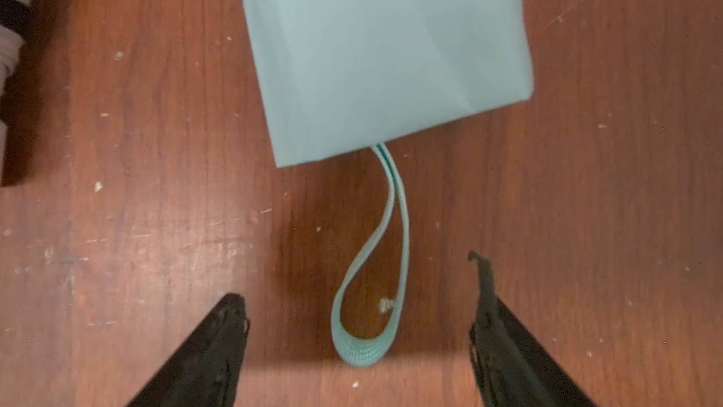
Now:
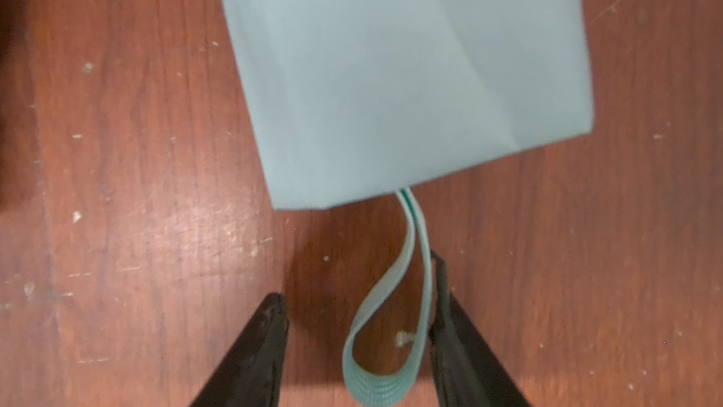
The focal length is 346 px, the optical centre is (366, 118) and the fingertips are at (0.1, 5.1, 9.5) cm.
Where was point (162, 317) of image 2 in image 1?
[169, 282]
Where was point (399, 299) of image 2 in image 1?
[383, 266]
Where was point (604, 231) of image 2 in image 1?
[560, 208]
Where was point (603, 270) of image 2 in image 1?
[560, 244]
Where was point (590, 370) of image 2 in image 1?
[553, 337]
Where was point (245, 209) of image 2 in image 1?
[248, 183]
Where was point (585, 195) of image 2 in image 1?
[542, 176]
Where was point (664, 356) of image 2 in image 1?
[617, 325]
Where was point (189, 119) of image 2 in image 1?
[203, 102]
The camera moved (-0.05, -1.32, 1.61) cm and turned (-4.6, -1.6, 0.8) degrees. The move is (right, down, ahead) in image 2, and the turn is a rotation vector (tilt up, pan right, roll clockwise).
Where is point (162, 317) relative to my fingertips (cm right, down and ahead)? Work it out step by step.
Match in image 1: (169, 282)
Lens distortion: small
Corrected for the turn = (169, 282) rotated by (4.6, 1.6, -0.8) degrees = (190, 250)
Parallax in y = 250 - 317 = -67 px
Pixels from centre = 250 - 118 = 132 px
Depth = (focal length · move down - pixels from centre · move ahead) / parallax = (346 · (-1.32) - 132 · 1.61) / (-67) = (-456.72 - 212.52) / (-67) = -669.24 / (-67) = 10.0 cm
Right of the camera ≈ -5.9 cm
Down from the camera ≈ 5.4 cm
From the fingertips = (right, down, depth) - fingertips = (-5.9, 5.4, 10.0) - (0.1, 5.1, 9.5) = (-6.0, 0.3, 0.5) cm
Between the fingers? no
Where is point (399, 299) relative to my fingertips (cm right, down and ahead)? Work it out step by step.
Match in image 1: (383, 266)
Lens distortion: small
Corrected for the turn = (383, 266) rotated by (4.6, 1.6, -0.8) degrees = (394, 234)
Parallax in y = 234 - 299 = -65 px
Pixels from centre = 234 - 118 = 116 px
Depth = (focal length · move down - pixels from centre · move ahead) / parallax = (346 · (-1.32) - 116 · 1.61) / (-65) = (-456.72 - 186.76) / (-65) = -643.48 / (-65) = 9.9 cm
Right of the camera ≈ 1.0 cm
Down from the camera ≈ 4.8 cm
From the fingertips = (right, down, depth) - fingertips = (1.0, 4.8, 9.9) - (0.1, 5.1, 9.5) = (0.9, -0.3, 0.4) cm
Between the fingers? yes
